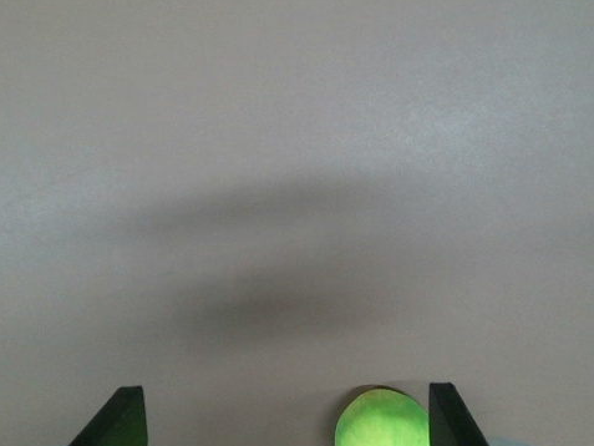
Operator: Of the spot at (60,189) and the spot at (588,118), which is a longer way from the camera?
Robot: The spot at (60,189), I'd say.
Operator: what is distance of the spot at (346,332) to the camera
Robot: 39.4 cm.
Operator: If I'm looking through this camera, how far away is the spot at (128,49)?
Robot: Looks like 38.8 cm.
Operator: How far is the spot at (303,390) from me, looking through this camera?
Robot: 40.5 cm from the camera.
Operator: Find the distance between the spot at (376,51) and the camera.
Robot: Roughly 36.3 cm.
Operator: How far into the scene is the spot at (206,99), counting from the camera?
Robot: Somewhere near 38.5 cm.
